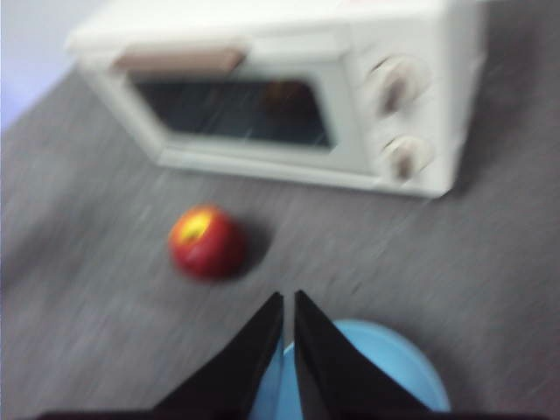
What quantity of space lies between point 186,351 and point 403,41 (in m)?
0.31

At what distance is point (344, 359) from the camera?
8.1cm

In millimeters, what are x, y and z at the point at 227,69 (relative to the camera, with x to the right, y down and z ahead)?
(-45, -107, 303)

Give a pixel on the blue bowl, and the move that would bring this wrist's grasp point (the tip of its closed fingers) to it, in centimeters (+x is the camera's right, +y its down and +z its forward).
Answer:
(398, 359), offset (7.7, 7.5, 15.2)

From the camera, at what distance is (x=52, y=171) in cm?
62.8

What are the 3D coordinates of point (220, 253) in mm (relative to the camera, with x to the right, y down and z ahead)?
(-62, 41, 365)

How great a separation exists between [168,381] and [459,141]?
1.112 ft

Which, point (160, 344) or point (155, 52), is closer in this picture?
point (155, 52)

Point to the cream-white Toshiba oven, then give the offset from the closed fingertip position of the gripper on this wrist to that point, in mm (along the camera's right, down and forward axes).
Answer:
[280, 95], offset (-7, -129, 223)

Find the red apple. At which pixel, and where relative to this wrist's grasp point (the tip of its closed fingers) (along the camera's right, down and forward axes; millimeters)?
(205, 241), offset (-76, 1, 240)

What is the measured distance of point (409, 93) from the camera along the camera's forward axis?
0.924 feet

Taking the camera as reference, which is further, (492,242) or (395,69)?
(492,242)

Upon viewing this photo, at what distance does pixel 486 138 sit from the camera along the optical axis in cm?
42.0

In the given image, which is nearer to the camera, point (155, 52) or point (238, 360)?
point (238, 360)

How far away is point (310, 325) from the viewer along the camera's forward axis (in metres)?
0.10

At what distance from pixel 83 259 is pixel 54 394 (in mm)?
158

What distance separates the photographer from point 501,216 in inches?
14.20

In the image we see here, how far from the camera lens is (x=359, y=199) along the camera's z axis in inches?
16.58

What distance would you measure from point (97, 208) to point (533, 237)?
0.51 m

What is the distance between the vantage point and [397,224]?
0.39 m
